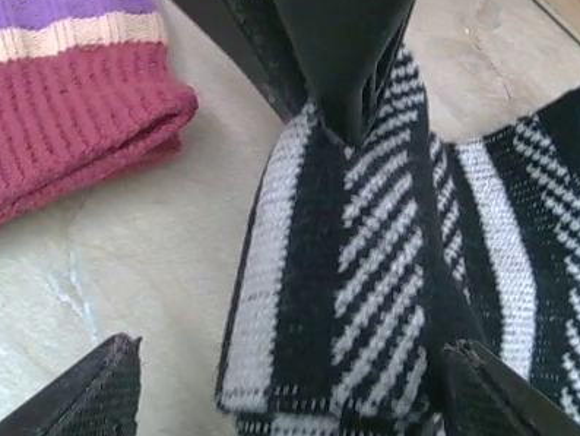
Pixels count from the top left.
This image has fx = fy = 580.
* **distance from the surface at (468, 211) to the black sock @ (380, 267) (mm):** 60
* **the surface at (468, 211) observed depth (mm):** 149
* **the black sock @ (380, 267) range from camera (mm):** 98
